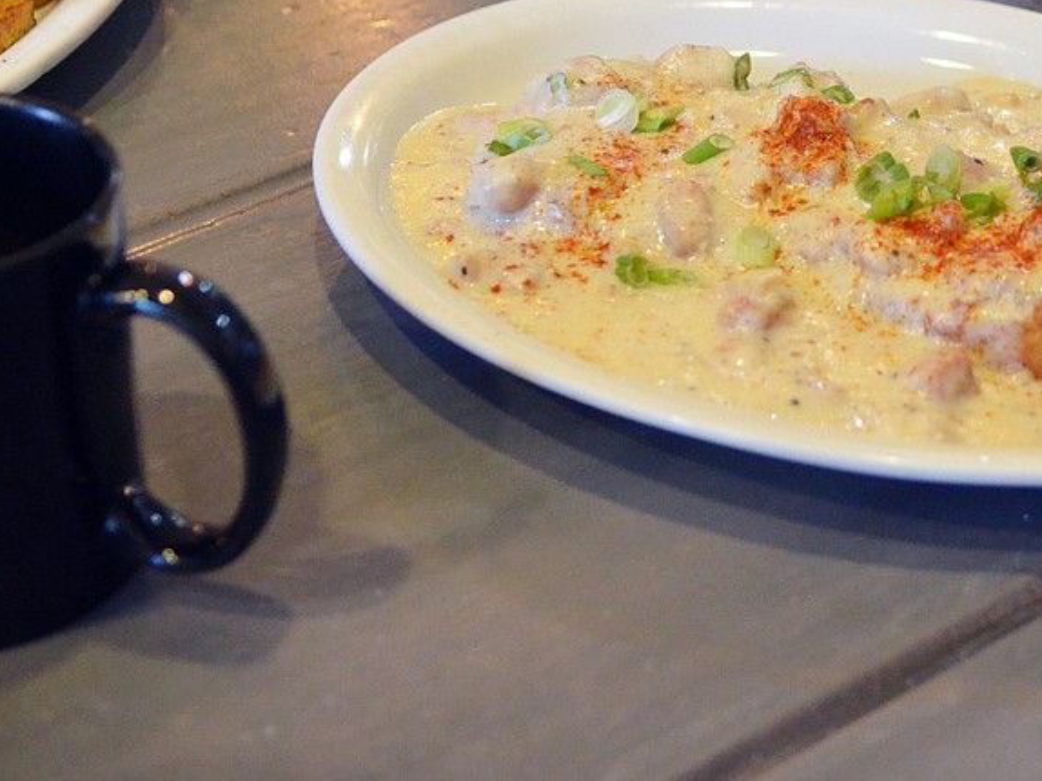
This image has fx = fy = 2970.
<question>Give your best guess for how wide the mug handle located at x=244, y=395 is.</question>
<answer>0.041 meters</answer>
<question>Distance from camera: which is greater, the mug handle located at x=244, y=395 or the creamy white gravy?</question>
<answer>the creamy white gravy</answer>
